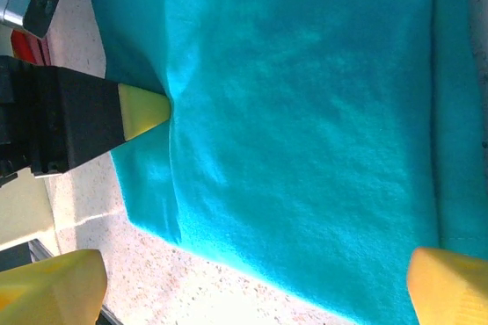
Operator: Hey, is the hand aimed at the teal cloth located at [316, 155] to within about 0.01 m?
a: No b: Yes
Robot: a: No
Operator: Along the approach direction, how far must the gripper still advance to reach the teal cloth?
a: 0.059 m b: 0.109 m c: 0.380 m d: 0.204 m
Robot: a: 0.059 m
